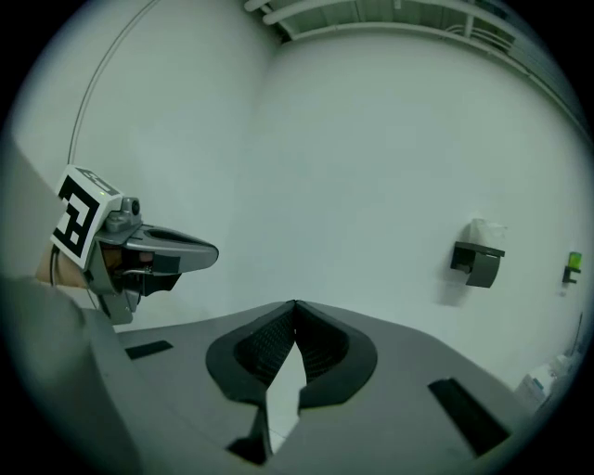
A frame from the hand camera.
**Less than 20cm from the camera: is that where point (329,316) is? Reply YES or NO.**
YES

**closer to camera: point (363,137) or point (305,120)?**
Point (363,137)

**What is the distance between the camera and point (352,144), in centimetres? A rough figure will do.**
48cm

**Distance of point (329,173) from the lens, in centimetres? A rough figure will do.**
52cm

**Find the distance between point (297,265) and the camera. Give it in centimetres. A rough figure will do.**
59cm

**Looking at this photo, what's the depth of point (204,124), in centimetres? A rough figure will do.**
48cm

